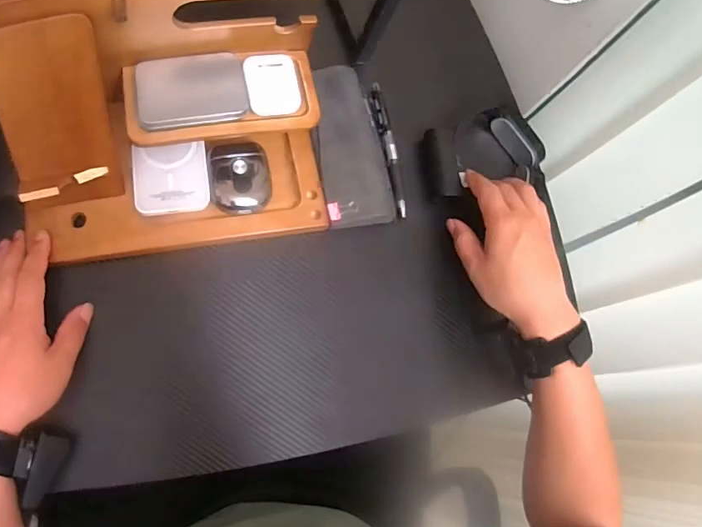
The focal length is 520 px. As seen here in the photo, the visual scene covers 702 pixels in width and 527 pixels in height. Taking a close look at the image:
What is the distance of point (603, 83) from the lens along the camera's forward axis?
1.591 feet

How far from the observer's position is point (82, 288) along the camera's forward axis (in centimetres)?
42.1

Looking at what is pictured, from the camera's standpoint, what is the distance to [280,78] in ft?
1.330

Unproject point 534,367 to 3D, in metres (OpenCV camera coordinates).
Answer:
(0.161, 0.085, 0.416)

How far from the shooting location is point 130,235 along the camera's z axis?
16.28 inches

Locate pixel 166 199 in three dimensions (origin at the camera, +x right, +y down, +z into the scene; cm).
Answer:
(-15.7, -5.6, 42.0)

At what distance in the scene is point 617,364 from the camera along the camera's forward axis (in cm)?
45.8

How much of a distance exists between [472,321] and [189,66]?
13.96 inches

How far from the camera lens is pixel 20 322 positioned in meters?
0.335

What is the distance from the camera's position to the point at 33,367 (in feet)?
1.065

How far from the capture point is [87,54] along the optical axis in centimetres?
31.2

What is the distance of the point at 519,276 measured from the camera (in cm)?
42.5

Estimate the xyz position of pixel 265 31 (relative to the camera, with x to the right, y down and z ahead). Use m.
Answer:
(-0.066, -0.202, 0.413)
